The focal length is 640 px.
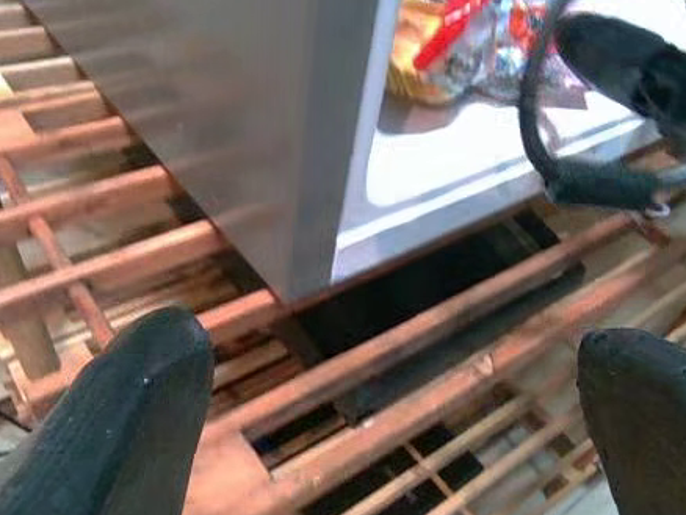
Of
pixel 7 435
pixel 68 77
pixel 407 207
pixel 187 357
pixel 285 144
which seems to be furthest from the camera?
pixel 7 435

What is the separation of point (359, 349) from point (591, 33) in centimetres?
17.6

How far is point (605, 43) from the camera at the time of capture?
10.98 inches

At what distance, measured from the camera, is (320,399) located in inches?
8.92

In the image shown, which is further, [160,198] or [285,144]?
[160,198]

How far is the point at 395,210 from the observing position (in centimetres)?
25.4

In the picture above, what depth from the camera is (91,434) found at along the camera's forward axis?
0.210ft

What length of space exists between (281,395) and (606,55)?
0.203 meters

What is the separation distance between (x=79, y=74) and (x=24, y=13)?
3.15 inches

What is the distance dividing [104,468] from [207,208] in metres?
0.206

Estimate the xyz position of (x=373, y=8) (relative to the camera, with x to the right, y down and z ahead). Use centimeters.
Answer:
(0.8, -6.7, 17.4)

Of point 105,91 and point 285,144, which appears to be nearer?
point 285,144

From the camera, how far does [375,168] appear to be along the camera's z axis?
0.851 ft

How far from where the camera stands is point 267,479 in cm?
19.8

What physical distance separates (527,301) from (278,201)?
0.473 ft

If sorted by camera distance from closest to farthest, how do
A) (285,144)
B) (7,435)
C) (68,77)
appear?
(285,144) → (68,77) → (7,435)

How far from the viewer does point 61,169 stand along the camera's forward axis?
304 mm

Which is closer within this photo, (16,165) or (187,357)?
(187,357)

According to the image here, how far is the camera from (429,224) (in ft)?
0.895

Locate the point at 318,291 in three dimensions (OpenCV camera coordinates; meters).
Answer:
(-0.010, 0.014, 0.253)

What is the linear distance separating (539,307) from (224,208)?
15.7 cm

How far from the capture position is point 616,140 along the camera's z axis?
0.326 m

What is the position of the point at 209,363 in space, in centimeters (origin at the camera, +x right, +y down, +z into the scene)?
(-2.1, 1.7, 9.9)
